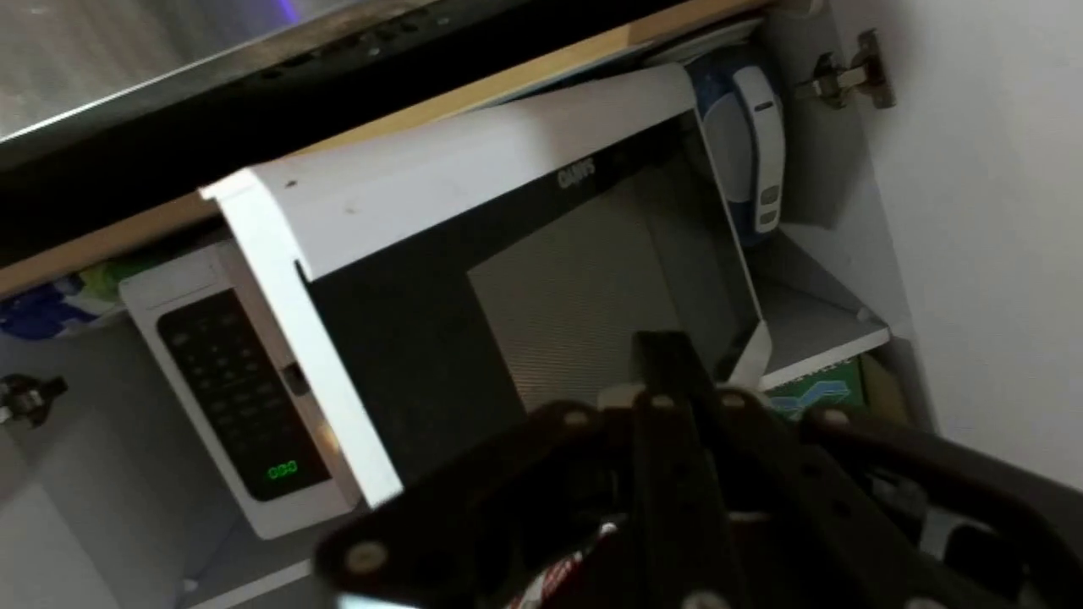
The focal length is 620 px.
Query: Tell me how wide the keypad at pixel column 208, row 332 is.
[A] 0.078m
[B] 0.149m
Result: A
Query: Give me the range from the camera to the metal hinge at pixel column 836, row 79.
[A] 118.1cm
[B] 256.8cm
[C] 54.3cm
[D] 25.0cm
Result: C
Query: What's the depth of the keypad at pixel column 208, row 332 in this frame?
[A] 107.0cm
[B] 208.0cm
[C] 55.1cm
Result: C
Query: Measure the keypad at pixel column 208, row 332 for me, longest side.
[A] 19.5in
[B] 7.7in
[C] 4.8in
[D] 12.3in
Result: B
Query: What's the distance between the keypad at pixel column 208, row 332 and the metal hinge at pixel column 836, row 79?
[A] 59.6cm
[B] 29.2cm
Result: A
